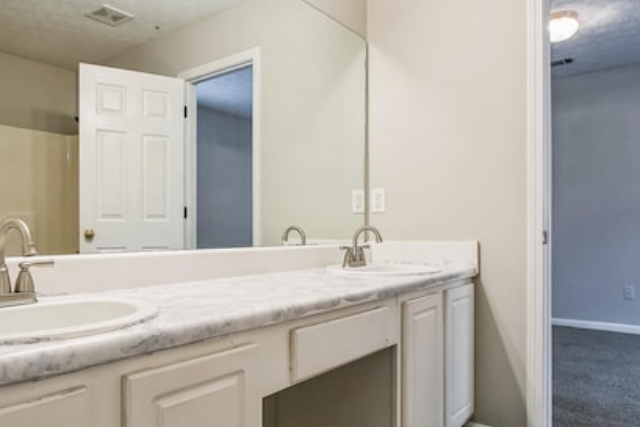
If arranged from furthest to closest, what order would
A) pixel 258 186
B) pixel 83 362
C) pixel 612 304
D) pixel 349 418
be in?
pixel 612 304, pixel 258 186, pixel 349 418, pixel 83 362

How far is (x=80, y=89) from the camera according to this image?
1245 millimetres

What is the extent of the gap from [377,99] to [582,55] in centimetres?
260

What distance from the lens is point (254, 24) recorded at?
1.81m

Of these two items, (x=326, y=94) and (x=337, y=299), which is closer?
(x=337, y=299)

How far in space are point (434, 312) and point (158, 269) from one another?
0.98 meters

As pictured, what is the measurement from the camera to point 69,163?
1202mm

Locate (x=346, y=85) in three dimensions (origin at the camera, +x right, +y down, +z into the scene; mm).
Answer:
(130, -646, 2302)

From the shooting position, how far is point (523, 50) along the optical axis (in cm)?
192

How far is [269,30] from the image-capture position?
74.2 inches

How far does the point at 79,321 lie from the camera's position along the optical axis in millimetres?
1004

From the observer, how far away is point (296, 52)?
6.65 feet

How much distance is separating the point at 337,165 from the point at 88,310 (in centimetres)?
146

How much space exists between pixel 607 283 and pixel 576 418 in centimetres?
246

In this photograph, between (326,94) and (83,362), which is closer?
(83,362)

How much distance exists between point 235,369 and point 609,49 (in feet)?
13.7

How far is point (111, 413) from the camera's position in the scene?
26.9 inches

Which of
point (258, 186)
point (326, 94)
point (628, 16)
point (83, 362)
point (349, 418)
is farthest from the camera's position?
point (628, 16)

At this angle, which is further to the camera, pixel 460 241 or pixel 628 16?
pixel 628 16

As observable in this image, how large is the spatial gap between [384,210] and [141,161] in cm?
126

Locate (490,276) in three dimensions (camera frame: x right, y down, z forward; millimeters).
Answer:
(745, 279, 1973)

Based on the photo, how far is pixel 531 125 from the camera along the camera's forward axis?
6.16 ft

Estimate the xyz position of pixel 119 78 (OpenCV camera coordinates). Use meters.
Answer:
(-0.61, -0.40, 1.35)
